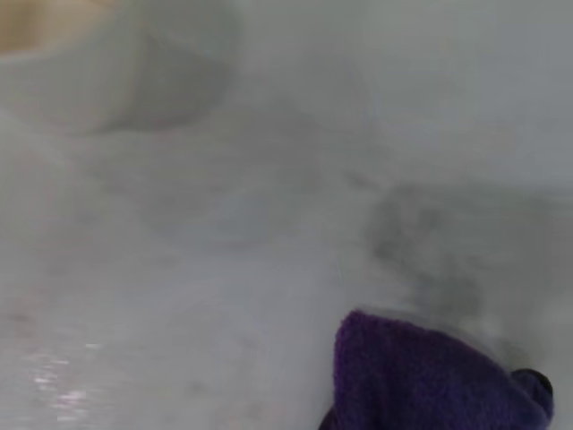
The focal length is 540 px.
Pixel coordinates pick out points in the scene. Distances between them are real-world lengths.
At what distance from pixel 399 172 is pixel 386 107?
0.094 feet

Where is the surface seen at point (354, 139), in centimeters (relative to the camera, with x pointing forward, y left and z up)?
(23.0, -2.6, 3.3)

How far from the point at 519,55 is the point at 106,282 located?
7.78 inches

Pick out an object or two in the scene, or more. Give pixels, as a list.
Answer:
- purple rag (421, 381)
- cup (63, 63)

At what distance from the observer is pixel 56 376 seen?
202mm

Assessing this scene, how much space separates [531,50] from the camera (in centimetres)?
24.0

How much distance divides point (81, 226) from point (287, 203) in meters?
0.081

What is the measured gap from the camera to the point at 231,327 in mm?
211

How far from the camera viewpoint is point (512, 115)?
238 millimetres

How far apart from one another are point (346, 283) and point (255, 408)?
59 mm

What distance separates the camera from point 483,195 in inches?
9.08

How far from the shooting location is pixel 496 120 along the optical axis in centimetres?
23.7

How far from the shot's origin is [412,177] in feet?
0.751

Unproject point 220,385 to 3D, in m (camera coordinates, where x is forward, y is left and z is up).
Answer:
(0.207, 0.027, -0.064)

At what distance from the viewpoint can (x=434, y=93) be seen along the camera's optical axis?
0.775 ft
